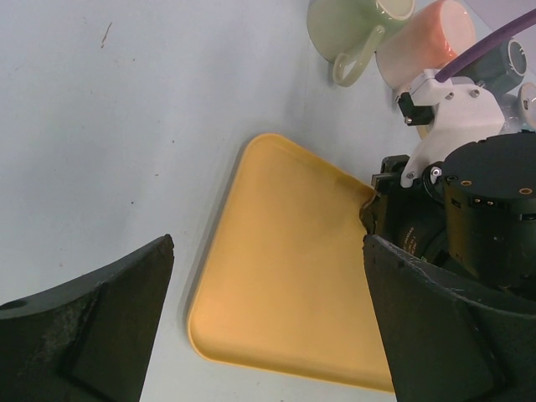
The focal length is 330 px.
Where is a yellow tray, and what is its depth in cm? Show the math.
Position in the image: (281, 305)
Endpoints: (287, 373), (324, 161)
Span in pixels = sqrt((324 - 287)^2 + (373 - 161)^2) = 215 px
True span ≈ 22.2 cm
Depth = focal length * true span / span in pixels = 330 * 22.2 / 215 = 34.1 cm
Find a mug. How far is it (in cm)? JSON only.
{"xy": [438, 33], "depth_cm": 37.0}
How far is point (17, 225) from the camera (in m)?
0.229
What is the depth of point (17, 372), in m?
0.061
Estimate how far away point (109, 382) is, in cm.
9.2
